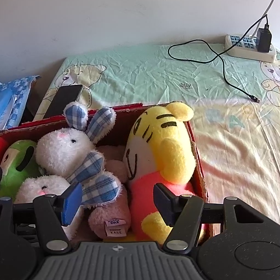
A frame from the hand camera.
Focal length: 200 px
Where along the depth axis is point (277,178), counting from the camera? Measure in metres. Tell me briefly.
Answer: The range from the camera to point (277,178) is 0.309 metres.
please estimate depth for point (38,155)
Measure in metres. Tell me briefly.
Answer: Along the camera's viewing axis, point (38,155) is 0.230 metres out.
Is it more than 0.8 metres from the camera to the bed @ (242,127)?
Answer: no
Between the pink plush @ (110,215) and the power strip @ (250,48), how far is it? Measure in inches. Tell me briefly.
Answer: distance from the power strip @ (250,48) to the pink plush @ (110,215) is roughly 23.2 inches
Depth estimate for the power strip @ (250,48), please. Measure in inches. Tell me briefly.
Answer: The power strip @ (250,48) has a depth from the camera of 19.8 inches.
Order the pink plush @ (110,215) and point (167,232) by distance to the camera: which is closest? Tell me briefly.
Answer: Checking the pink plush @ (110,215) against point (167,232), the one with less depth is point (167,232).
